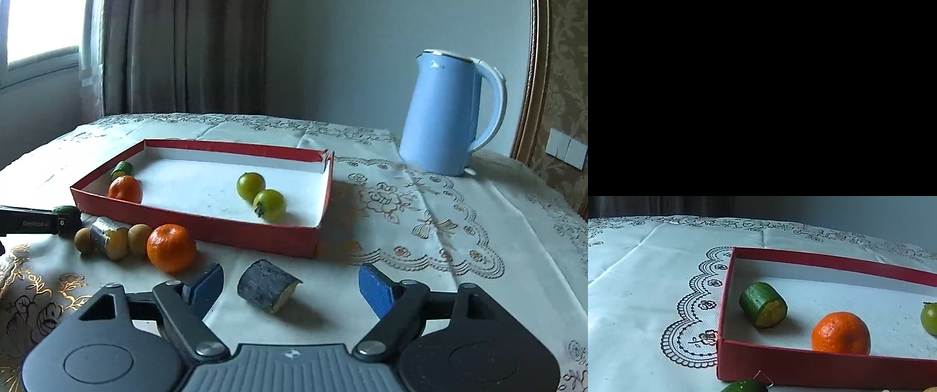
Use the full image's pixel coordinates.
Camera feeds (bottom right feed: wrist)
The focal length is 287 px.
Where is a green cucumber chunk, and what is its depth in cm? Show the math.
Location: (763, 305)
Endpoints: (748, 286), (777, 324)
Size in the image = √((777 − 748)² + (324 − 286)²) = 48 px
Real size ≈ 4.0 cm
Depth = focal length × real size / size in the image = 287 × 4.0 / 48 = 23.9 cm
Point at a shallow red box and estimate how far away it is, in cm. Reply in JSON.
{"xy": [864, 372], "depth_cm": 17.8}
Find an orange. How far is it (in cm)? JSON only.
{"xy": [841, 333], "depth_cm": 18.3}
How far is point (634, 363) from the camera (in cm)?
19.9
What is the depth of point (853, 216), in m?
1.076
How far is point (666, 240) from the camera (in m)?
0.442
